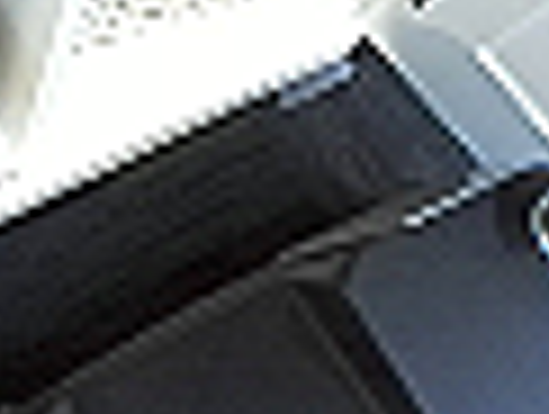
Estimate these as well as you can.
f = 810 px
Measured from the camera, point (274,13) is 82.8 centimetres away.
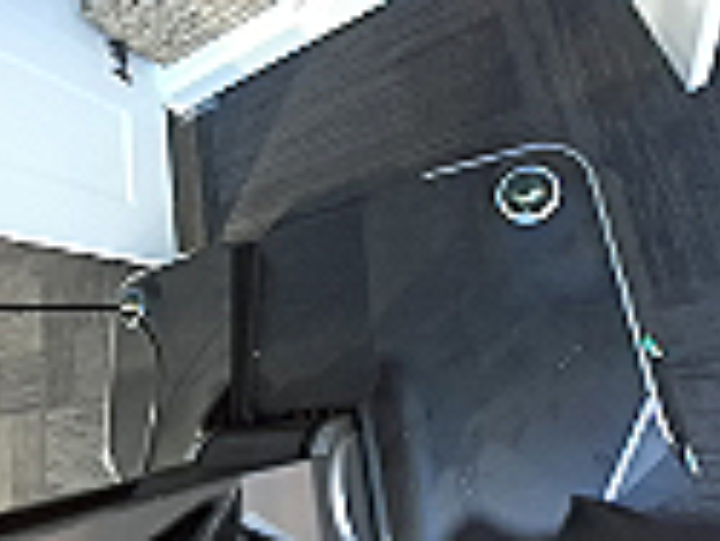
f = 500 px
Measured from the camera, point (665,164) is 70.2 centimetres away.
